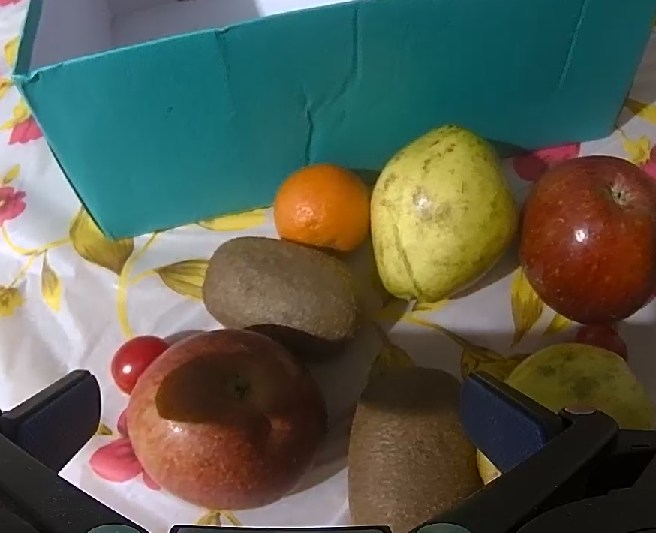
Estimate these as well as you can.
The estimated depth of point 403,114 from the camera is 23.5 centimeters.
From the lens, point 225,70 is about 19.0 centimeters away.
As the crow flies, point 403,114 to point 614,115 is 13.5 centimeters.
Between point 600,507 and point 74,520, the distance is 7.0 centimeters.
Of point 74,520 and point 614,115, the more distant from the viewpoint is point 614,115.
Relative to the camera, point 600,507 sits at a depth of 6.6 centimeters.
